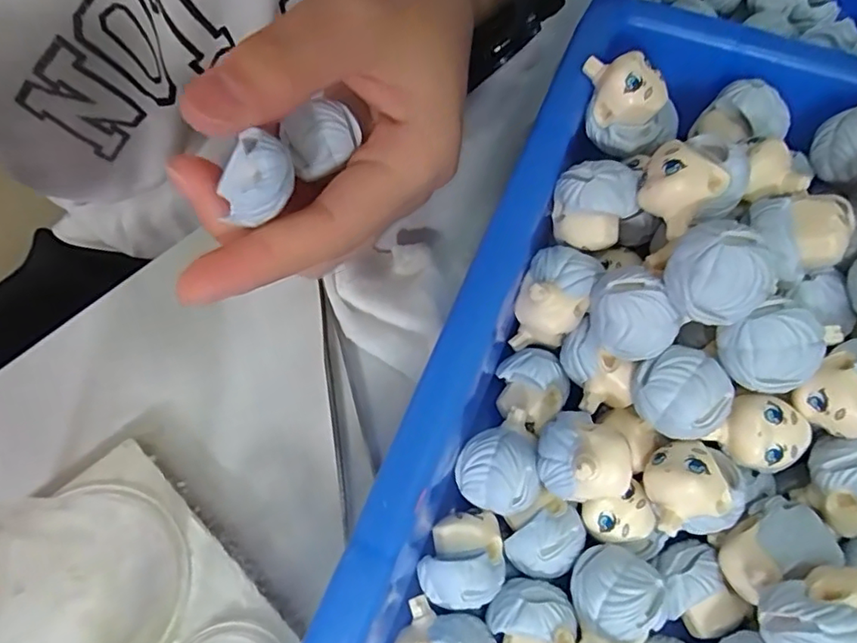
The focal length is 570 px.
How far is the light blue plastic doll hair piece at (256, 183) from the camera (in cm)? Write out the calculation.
Edges: (254, 127), (254, 227)
Actual span ≈ 2.5 cm
Span in pixels = 227 - 127 = 100 px
Distance from the camera = focal length × actual span / span in pixels = 570 × 2.5 / 100 = 14.2 cm
